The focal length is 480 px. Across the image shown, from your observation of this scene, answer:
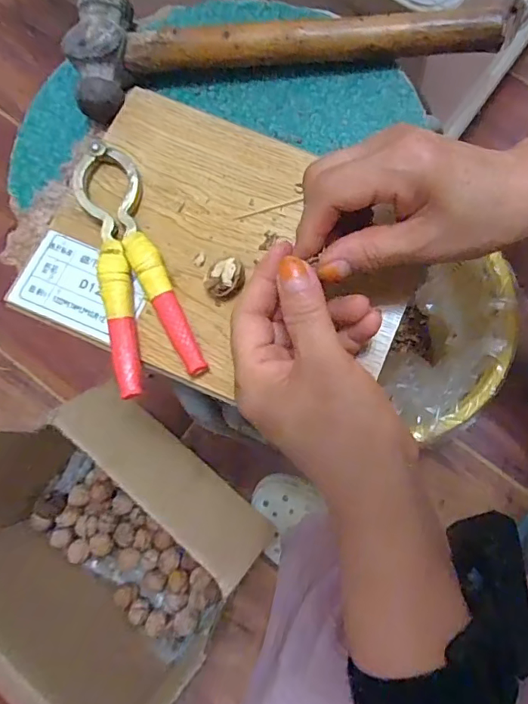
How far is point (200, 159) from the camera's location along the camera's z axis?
32.5 centimetres

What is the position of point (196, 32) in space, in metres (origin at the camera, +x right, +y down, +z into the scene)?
(-0.041, -0.222, 0.322)

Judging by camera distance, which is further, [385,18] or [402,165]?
[385,18]

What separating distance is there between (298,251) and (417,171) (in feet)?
0.233

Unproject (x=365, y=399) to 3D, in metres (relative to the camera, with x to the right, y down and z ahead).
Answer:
(0.049, 0.019, 0.212)

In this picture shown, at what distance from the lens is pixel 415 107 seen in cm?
31.7

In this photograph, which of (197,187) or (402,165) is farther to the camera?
(197,187)

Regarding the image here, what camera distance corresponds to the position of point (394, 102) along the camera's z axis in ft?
1.043

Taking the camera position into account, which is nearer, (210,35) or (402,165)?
(402,165)

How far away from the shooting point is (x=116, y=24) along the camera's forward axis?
33.5cm

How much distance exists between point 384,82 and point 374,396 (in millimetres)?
246

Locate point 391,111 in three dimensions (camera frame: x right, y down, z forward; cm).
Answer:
(9.7, -17.7, 31.8)

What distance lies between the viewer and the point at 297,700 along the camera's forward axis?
27.9 centimetres

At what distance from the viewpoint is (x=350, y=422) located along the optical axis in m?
0.210

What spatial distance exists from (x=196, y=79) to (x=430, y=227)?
0.770ft

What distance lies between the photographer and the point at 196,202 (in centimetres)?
32.2

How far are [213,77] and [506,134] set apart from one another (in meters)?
0.620

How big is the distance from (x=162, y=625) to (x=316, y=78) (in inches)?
27.84

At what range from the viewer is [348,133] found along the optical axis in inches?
12.71

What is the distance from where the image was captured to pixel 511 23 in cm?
50.8

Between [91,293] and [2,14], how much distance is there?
95.7 centimetres
